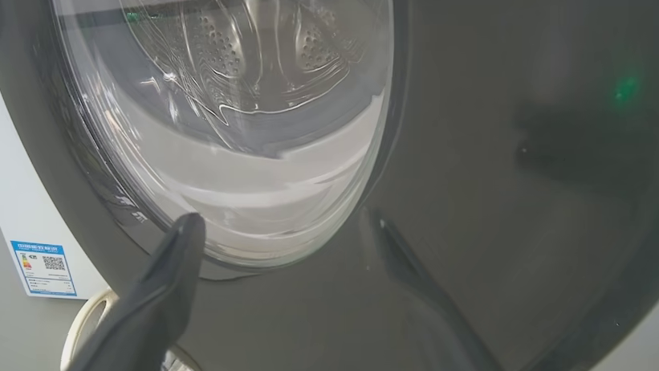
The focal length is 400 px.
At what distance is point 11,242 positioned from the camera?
0.472 meters

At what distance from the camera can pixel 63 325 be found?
539 mm

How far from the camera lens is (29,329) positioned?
0.524 meters

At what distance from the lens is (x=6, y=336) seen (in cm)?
51.0

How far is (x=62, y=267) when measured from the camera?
0.506 metres

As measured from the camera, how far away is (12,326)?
20.53 inches

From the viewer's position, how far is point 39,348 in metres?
0.509
